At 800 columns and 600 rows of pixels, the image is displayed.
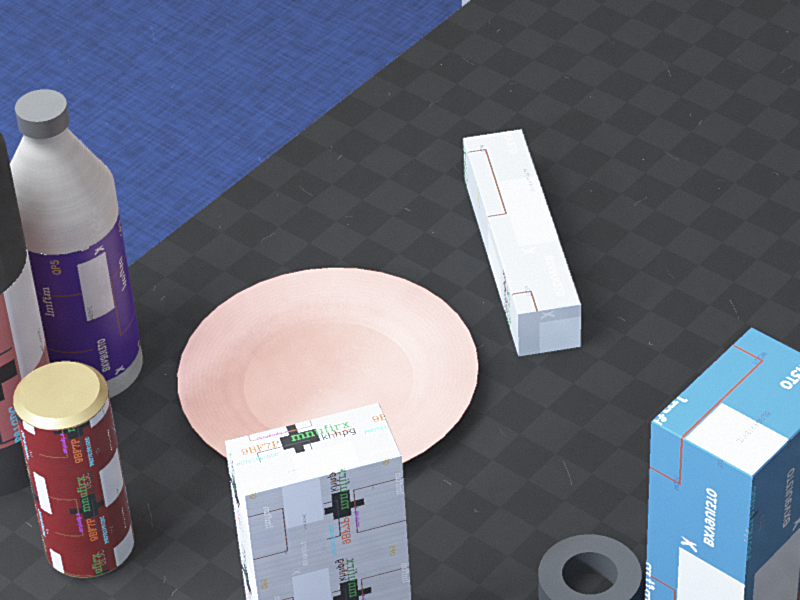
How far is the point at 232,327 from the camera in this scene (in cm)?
161.3

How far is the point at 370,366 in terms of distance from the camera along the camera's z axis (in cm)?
159.3

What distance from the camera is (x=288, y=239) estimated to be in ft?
5.54

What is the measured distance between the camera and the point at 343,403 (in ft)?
5.15

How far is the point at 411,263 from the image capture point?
166.7 centimetres

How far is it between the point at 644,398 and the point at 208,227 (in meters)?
0.33

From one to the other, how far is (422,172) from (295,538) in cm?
46.1

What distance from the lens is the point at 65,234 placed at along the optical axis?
4.887 ft

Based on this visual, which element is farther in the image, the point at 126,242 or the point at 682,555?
the point at 126,242

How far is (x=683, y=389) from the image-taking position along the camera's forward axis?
5.154 ft

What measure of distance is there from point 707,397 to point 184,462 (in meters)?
0.37

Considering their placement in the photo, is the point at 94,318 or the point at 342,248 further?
the point at 342,248

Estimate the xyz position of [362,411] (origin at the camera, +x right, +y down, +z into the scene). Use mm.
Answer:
(-20, 59, 1339)

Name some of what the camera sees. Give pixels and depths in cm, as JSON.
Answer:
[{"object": "bottle", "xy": [74, 244], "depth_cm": 149.6}, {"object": "plate", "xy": [328, 358], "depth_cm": 160.0}]

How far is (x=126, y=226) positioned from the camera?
2.65m

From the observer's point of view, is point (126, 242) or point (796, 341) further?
point (126, 242)

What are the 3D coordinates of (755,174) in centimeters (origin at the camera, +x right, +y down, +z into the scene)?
(24.3, -8.6, 171.7)

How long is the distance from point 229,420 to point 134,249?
43.07 inches
